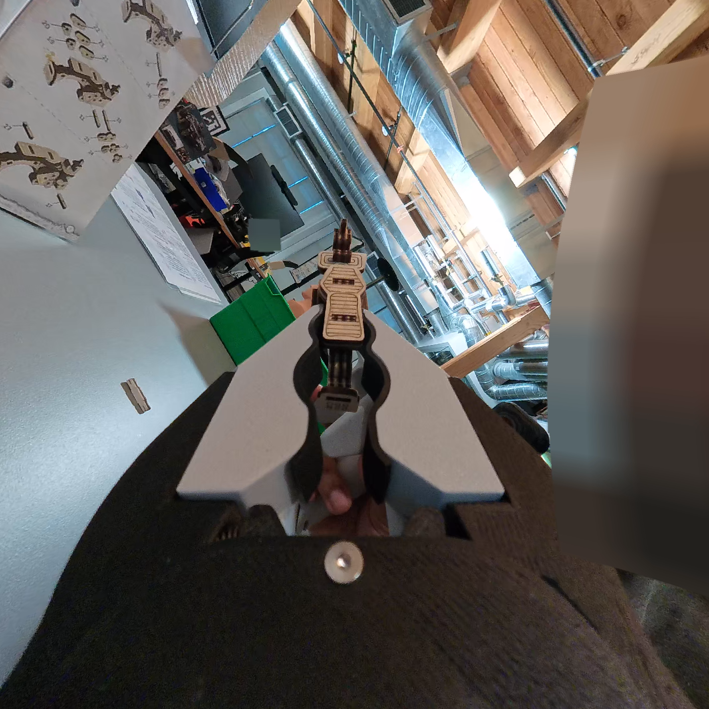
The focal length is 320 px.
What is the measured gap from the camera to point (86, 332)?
17.9 cm

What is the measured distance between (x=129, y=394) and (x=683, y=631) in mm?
371

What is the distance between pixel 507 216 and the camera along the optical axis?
2543mm

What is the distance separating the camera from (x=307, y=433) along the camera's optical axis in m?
0.077

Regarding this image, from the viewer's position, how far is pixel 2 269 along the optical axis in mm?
146

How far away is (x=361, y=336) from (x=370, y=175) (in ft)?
17.701

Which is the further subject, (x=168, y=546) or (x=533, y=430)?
(x=533, y=430)

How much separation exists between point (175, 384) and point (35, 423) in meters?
0.121

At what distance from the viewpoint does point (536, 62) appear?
2473mm

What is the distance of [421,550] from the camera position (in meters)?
0.053

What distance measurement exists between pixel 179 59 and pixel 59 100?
86mm

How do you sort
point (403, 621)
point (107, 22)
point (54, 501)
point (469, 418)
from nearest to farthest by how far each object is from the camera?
point (403, 621), point (469, 418), point (54, 501), point (107, 22)

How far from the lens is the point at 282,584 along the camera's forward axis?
49mm

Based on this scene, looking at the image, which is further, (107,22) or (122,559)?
(107,22)

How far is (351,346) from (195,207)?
9.540 ft

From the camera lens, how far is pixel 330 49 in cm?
471.3

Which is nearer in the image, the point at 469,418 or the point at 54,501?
the point at 469,418

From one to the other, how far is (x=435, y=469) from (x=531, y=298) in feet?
11.415

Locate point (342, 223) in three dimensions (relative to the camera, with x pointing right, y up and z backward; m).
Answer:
(-0.005, 0.063, -0.150)

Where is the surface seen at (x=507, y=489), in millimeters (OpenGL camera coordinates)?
(31, -27, -66)

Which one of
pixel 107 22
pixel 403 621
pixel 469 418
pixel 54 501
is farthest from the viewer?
pixel 107 22

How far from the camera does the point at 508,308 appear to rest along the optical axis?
3988mm

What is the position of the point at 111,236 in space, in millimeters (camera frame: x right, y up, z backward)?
(-219, 108, -285)
